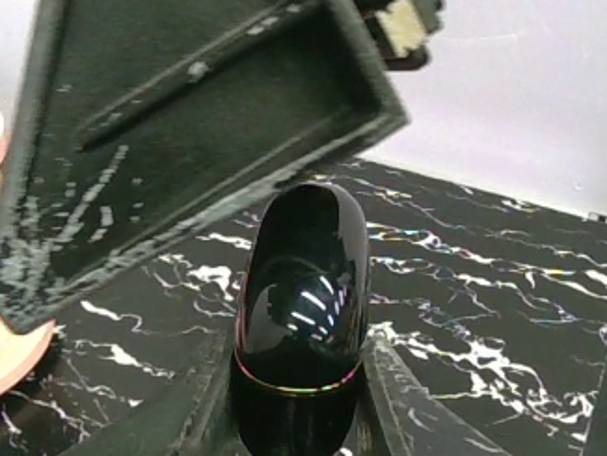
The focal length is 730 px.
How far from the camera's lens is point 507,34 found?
77.3 cm

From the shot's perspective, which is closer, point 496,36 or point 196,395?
point 196,395

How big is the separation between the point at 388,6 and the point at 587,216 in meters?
0.700

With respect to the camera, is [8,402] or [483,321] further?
[483,321]

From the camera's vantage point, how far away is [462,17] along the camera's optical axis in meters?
0.783

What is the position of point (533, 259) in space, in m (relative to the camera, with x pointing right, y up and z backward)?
(0.223, -0.031, -0.704)

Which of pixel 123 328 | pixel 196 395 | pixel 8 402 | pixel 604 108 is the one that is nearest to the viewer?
pixel 196 395

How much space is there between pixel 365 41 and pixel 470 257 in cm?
61.4

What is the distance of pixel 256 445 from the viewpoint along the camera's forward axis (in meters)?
0.130

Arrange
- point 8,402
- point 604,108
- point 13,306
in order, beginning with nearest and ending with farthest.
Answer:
point 13,306 → point 8,402 → point 604,108

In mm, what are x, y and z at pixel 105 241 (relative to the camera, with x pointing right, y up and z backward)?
(-34, -2, -126)

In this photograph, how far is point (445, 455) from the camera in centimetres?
8.4

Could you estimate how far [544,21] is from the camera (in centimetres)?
75.1

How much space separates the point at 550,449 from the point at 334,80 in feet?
1.557

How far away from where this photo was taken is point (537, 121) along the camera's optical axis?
0.809m

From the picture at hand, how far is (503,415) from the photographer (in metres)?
0.547

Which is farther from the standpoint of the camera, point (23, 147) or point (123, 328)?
point (123, 328)

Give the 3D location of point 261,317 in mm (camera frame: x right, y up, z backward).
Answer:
(-7, -15, -123)

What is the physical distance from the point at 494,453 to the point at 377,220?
671mm

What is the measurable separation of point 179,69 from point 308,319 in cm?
4.6

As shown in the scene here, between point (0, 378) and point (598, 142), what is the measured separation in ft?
2.095

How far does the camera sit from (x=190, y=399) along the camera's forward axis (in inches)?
4.05

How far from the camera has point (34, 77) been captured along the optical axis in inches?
4.58
